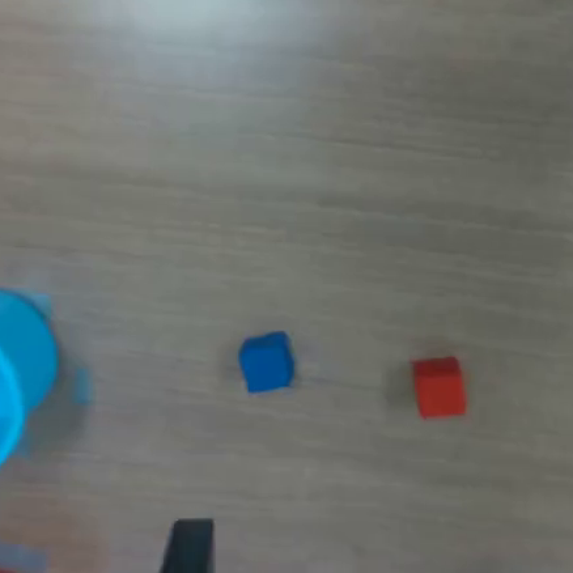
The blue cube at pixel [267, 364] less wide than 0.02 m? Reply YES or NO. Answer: NO
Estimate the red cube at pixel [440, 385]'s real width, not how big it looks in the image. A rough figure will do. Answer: It's about 0.03 m across.
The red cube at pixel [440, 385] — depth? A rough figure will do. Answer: It's about 0.45 m away.
